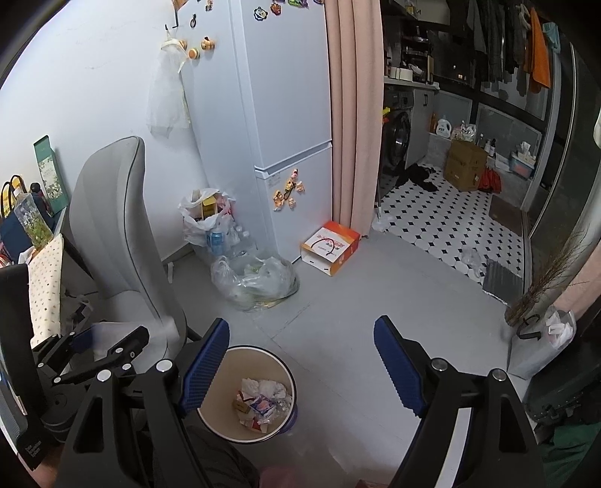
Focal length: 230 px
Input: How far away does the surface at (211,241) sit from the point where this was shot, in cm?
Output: 100.7 centimetres
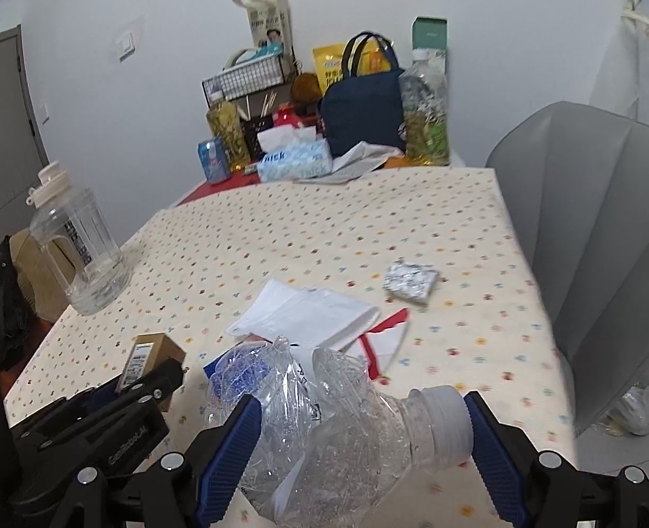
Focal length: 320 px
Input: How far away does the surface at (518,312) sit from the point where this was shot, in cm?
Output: 24.2 centimetres
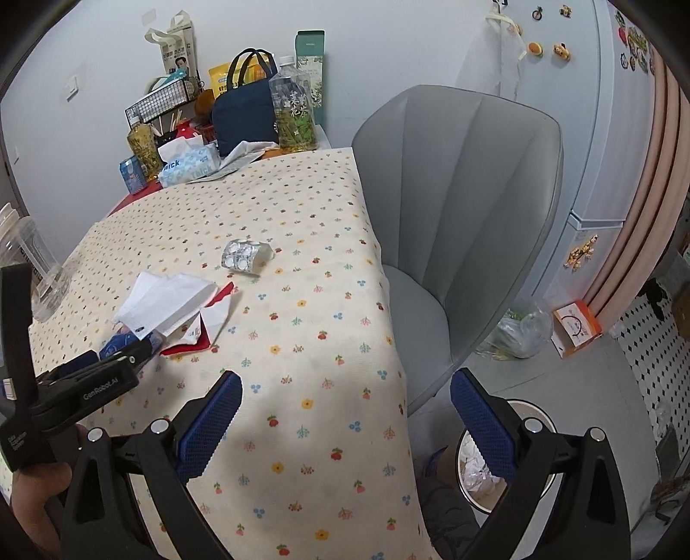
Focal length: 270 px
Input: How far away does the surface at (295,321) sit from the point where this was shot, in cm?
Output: 21.1 centimetres
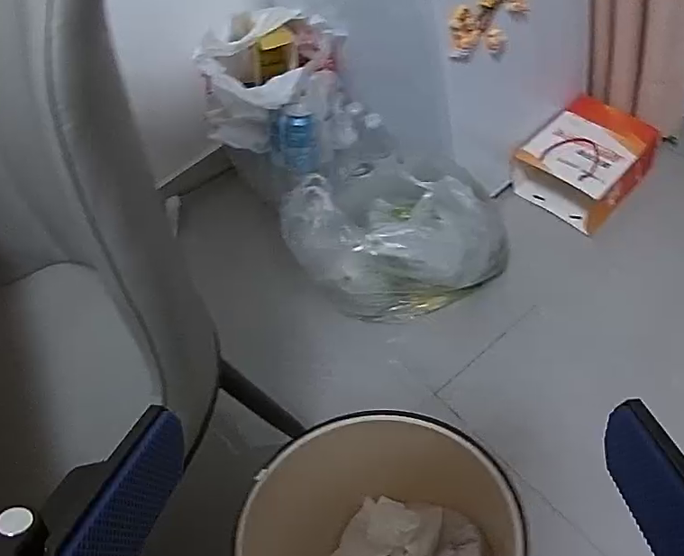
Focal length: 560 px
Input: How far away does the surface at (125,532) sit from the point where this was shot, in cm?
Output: 8.4 centimetres
